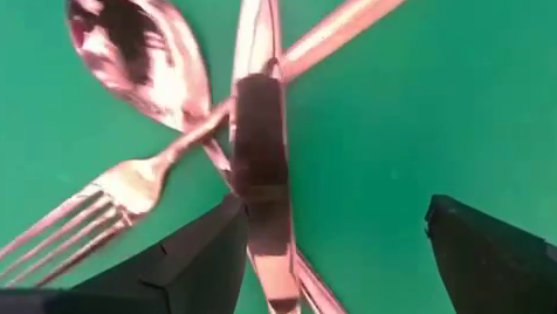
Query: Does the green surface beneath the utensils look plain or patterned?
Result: The green surface looks plain, with no pattern on it.
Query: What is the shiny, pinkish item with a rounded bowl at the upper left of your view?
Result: A spoon
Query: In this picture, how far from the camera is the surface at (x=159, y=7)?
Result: That's 12.6 centimeters.
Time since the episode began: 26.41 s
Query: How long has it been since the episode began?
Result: 26.41 seconds
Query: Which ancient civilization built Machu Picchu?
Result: Machu Picchu was built by the Inca civilization.
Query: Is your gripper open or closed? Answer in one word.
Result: Open
